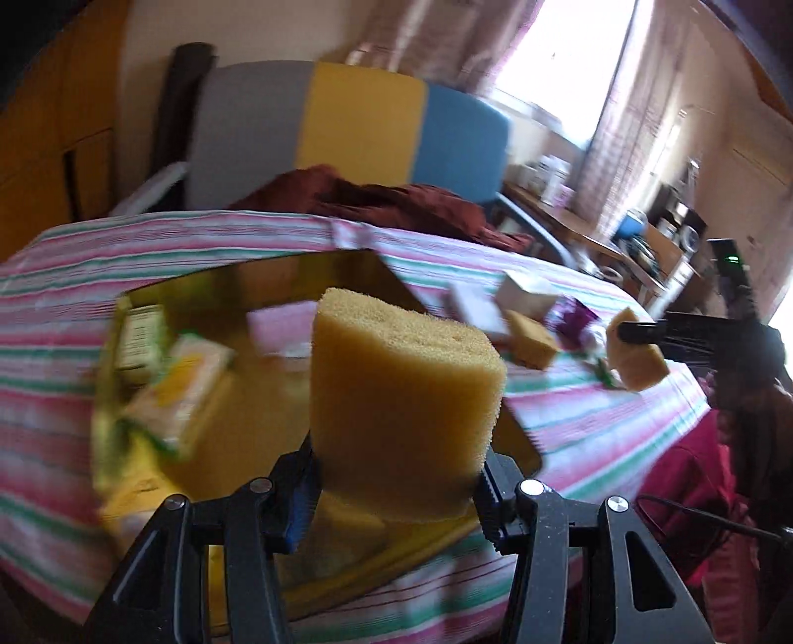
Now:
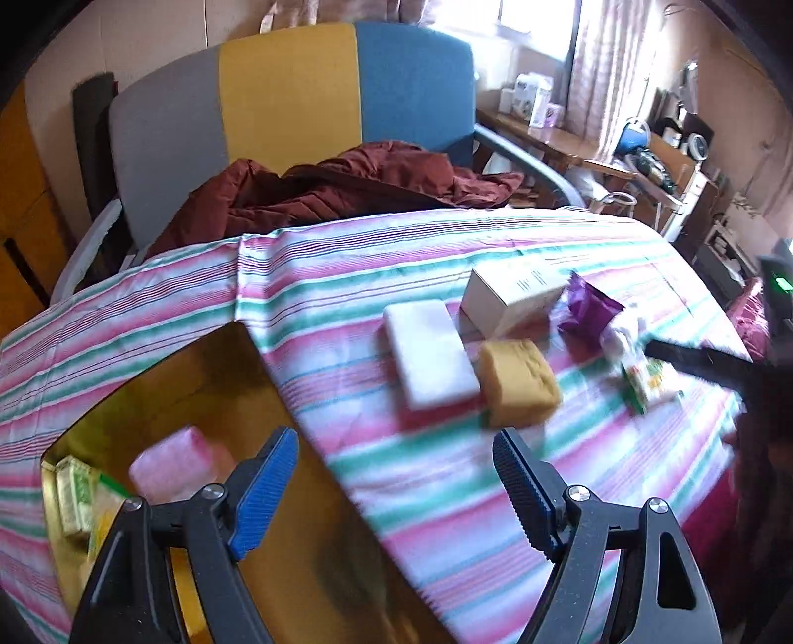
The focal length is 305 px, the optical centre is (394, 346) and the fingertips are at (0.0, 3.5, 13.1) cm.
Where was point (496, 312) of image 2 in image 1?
[518, 297]
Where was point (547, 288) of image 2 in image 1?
[549, 293]
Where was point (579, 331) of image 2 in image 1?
[567, 333]
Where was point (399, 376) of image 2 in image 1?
[458, 319]
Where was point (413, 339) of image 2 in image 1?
[467, 299]
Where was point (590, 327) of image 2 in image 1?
[575, 327]
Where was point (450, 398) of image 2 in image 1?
[492, 334]
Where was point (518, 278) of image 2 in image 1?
[531, 283]
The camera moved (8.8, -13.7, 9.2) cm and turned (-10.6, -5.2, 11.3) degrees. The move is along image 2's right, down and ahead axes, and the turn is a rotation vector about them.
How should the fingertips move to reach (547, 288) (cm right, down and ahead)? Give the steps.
In image 1: (549, 293)
Lens distortion: too large to triangulate
Depth by eye: about 25.7 cm
Right of the camera: about 14.3 cm
Down from the camera: about -5.5 cm
Offset = (right, down, depth) - fingertips = (14.3, -5.5, 25.7) - (0.0, 3.5, 13.1) = (14.3, -9.0, 12.6) cm
Would the fingertips close on that exact spot? no
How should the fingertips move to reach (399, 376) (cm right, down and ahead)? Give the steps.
In image 1: (458, 319)
Lens distortion: small
With the camera's turn undone = (458, 319) rotated by (10.6, 5.2, -11.3) degrees = (478, 244)
Shift in y = 244 - 376 = -132 px
Pixels from centre = 244 - 346 = -102 px
Depth = (focal length * move down - pixels from centre * move ahead) / shift = (305 * (-13.7) - (-102) * 9.2) / (-132) = (-4178.5 - (-938.4)) / (-132) = -3240.1 / (-132) = 24.5 cm
Right of the camera = (x - centre x) * depth / focal length = (399 - 394) * 24.5 / 305 = 0.4 cm
Down from the camera = (y - centre y) * depth / focal length = (376 - 346) * 24.5 / 305 = 2.4 cm
Offset = (right, down, depth) - fingertips = (0.4, 2.4, 24.5) - (0.0, 3.5, 13.1) = (0.4, -1.1, 11.4) cm
Would the fingertips close on that exact spot? no
